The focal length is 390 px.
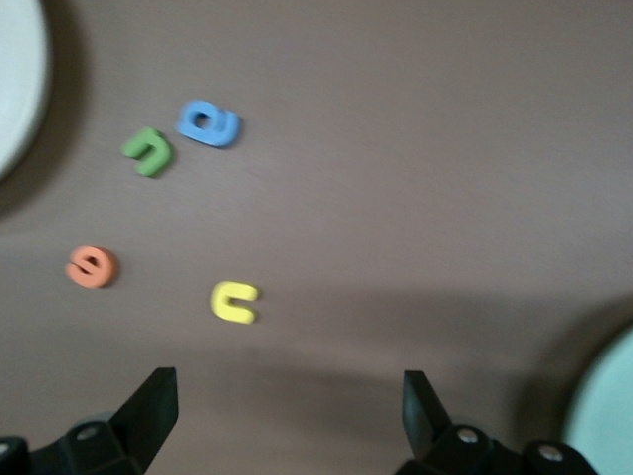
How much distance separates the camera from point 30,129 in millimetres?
229

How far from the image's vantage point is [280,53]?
0.237m

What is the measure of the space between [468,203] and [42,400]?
0.980ft

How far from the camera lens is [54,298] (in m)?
0.248

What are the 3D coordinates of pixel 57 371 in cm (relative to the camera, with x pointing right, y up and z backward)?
(-16.8, -8.7, -24.8)

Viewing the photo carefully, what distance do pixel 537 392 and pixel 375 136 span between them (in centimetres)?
18.3

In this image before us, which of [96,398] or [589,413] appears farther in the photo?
[96,398]

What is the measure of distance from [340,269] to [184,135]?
0.410 feet

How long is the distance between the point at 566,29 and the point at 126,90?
0.270m

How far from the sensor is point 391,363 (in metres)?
0.234

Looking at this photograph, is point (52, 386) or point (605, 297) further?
point (52, 386)

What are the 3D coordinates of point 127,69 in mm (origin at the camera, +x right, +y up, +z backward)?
(-119, 107, -243)

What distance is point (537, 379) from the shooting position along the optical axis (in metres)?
0.228

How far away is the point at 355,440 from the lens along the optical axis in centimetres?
23.6

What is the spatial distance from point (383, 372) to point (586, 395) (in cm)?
10.9

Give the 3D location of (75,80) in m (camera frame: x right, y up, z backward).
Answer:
(-0.154, 0.101, -0.245)

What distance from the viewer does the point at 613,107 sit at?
224 mm

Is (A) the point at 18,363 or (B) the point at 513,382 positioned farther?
(A) the point at 18,363

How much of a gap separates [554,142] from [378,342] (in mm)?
159

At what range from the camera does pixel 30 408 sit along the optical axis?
250 millimetres

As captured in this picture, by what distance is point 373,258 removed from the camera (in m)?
0.235
